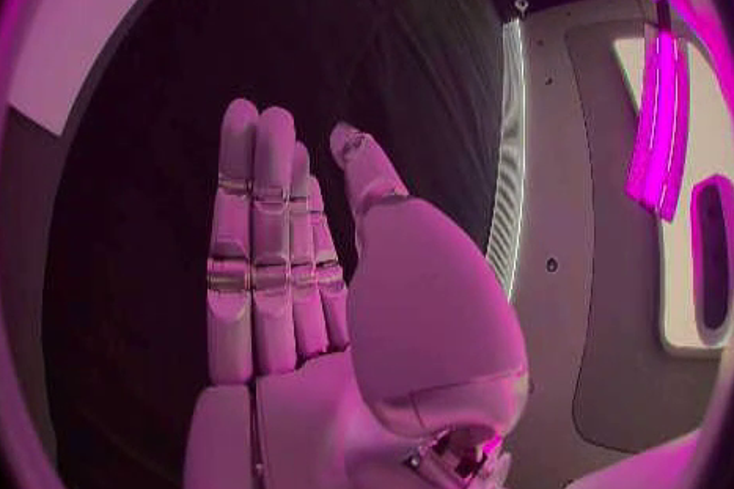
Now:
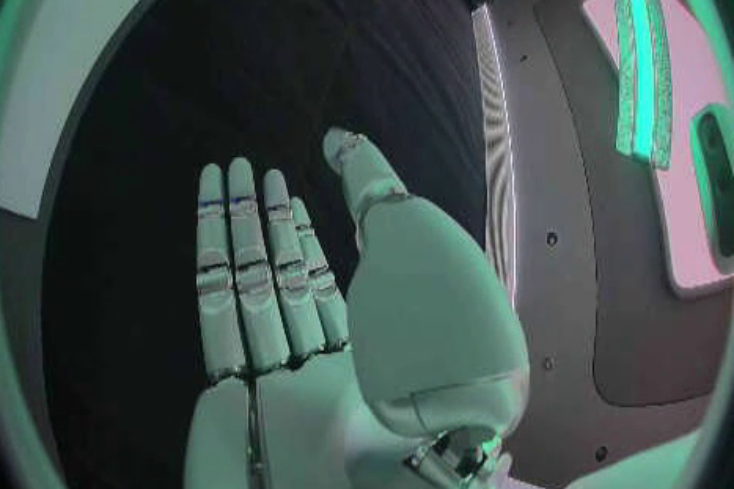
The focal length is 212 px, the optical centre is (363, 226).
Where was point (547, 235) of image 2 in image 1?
[548, 260]
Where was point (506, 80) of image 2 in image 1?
[529, 100]
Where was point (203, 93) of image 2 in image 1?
[231, 55]
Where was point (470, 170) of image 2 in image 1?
[482, 181]
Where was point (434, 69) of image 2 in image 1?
[459, 75]
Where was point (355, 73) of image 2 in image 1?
[383, 63]
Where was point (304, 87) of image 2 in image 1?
[331, 67]
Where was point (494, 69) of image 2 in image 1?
[518, 87]
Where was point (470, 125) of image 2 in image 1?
[487, 137]
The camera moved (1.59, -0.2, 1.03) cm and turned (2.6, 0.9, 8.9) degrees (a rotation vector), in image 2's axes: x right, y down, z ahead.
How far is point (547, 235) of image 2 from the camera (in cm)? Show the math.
Same point in image 1: (548, 260)
Lens distortion: too large to triangulate
Depth by eye ≈ 119.7 cm
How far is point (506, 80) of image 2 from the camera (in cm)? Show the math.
Same point in image 1: (529, 100)
Lens distortion: too large to triangulate
Depth by eye ≈ 152.2 cm
